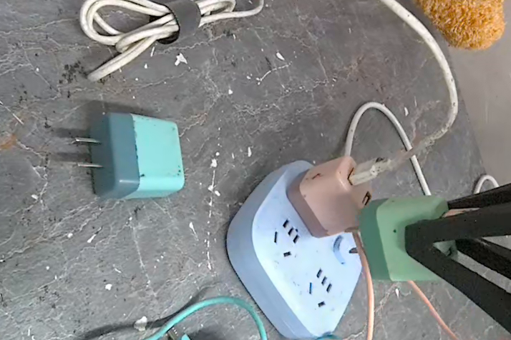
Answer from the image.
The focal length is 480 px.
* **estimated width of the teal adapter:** 5.0 centimeters.
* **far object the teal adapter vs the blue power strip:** The blue power strip.
